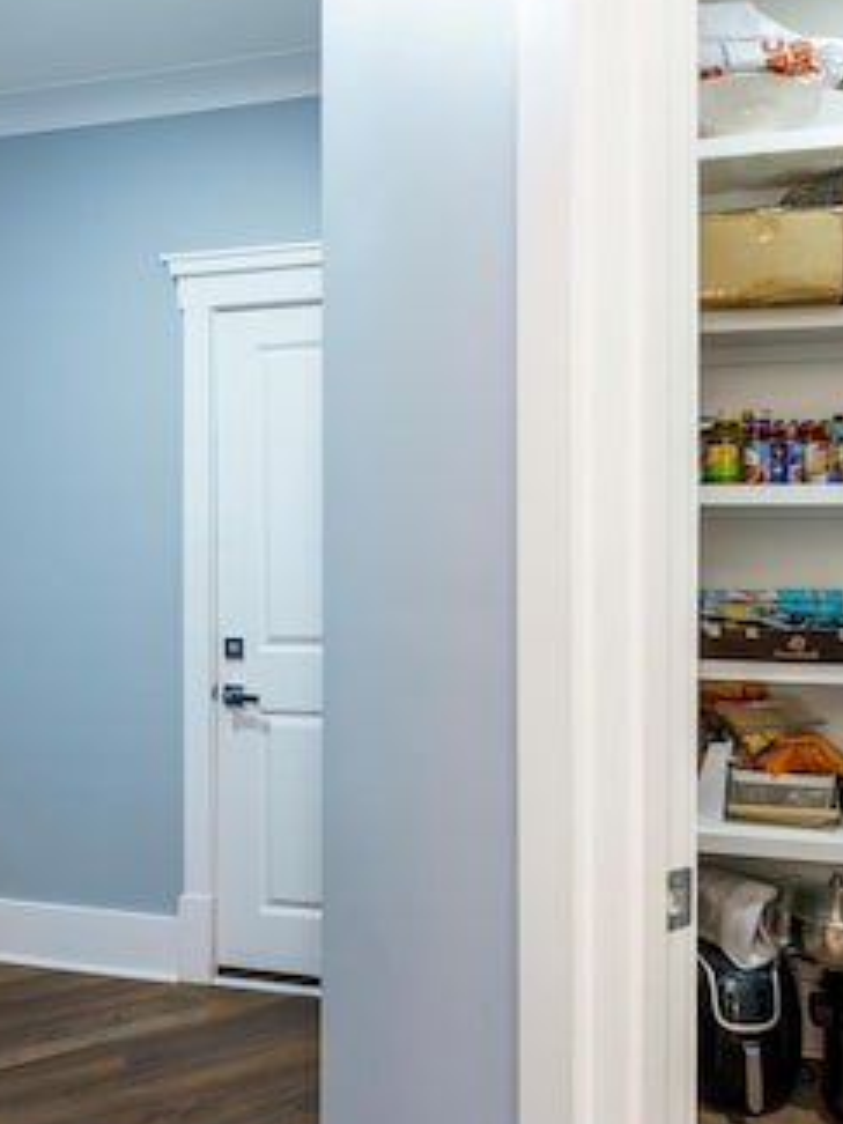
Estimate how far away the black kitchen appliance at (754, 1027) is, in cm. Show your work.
Edges: (716, 944), (716, 1109)
True size ≈ 36.1 cm
Size in the image = 1109 − 944 = 165 px
Focal length ≈ 980 px
Distance = focal length × true size / size in the image = 980 × 36.1 / 165 = 214.4 cm
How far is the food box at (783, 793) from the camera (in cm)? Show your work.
Edges: (725, 793), (840, 802)
True size ≈ 26.0 cm
Size in the image = √((840 − 725)² + (802 − 793)²) = 115 px
Distance = focal length × true size / size in the image = 980 × 26.0 / 115 = 221.6 cm
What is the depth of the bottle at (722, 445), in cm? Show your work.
Edges: (722, 414), (722, 483)
True size ≈ 16.3 cm
Size in the image = 483 − 414 = 69 px
Distance = focal length × true size / size in the image = 980 × 16.3 / 69 = 231.5 cm
